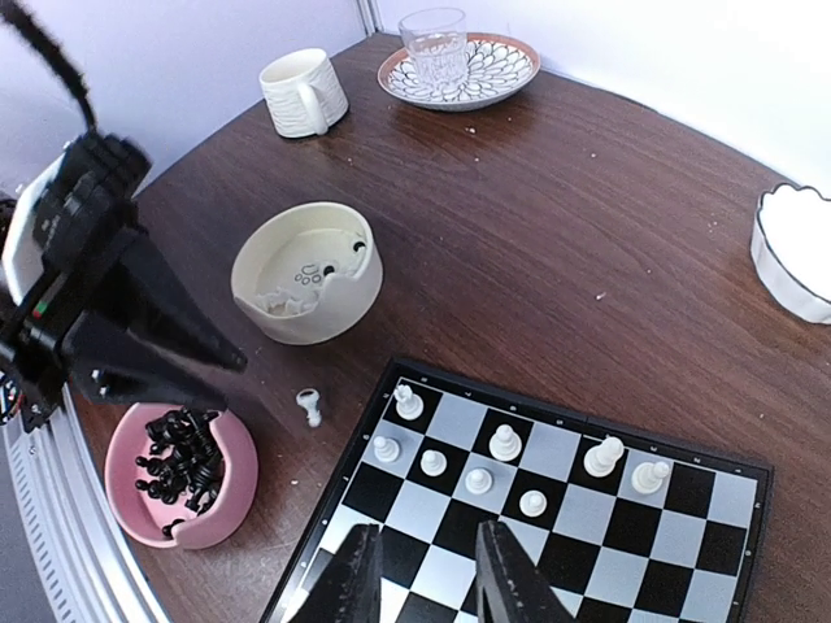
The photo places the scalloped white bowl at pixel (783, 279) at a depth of 26.6 cm.
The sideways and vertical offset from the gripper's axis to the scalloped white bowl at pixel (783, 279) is 28.3 cm right and 0.1 cm up.
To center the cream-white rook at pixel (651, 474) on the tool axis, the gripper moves 13.1 cm right and 9.0 cm down.
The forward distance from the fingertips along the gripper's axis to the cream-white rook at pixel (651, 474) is 10.1 cm.
